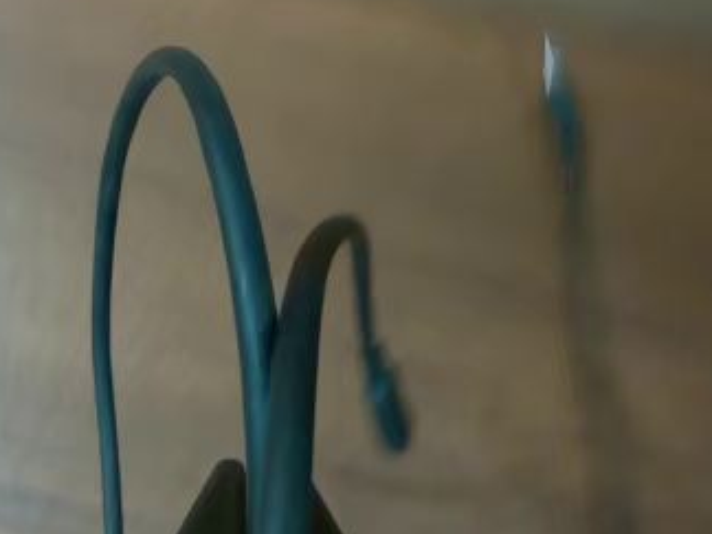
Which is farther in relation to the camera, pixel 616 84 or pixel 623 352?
pixel 616 84

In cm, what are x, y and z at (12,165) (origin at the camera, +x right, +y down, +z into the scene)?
(-13.5, -3.9, 26.3)

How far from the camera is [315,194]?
0.946 feet

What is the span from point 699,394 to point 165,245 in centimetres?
21.8

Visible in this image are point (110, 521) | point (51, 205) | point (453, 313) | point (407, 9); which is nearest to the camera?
point (110, 521)

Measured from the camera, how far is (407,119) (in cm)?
30.6

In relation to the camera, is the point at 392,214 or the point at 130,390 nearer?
the point at 130,390

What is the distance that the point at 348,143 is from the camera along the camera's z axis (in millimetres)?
297

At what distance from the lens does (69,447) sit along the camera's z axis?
0.795ft

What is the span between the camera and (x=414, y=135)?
1.001 feet

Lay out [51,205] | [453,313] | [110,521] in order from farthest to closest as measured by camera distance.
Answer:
[453,313], [51,205], [110,521]

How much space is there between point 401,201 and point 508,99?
0.071 meters

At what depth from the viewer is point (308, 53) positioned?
11.99 inches

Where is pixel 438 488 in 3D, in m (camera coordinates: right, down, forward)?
(0.029, 0.080, 0.268)

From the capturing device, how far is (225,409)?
0.845 feet

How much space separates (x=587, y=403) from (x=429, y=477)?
70 millimetres

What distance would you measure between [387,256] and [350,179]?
0.035m

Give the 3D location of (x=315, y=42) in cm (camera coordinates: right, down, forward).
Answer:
(-1.8, -9.8, 30.7)

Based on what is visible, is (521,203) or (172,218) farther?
(521,203)

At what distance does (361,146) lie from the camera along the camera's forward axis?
0.298 m

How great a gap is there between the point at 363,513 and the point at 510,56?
0.673ft

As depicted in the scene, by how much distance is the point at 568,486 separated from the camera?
0.280 metres

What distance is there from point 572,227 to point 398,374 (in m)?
0.099
